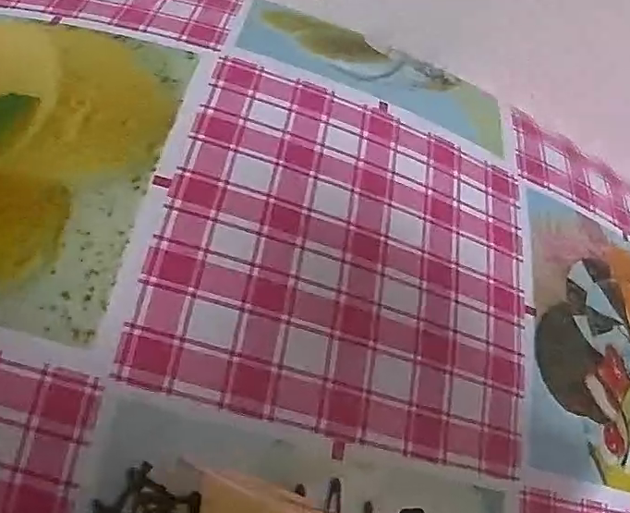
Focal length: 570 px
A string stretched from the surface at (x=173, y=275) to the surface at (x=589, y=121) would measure 186 mm.
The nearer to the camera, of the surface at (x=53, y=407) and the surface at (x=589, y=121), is the surface at (x=53, y=407).
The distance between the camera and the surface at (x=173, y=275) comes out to 135 mm.
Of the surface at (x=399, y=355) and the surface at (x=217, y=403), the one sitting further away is the surface at (x=399, y=355).
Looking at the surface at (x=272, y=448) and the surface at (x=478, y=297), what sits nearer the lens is the surface at (x=272, y=448).
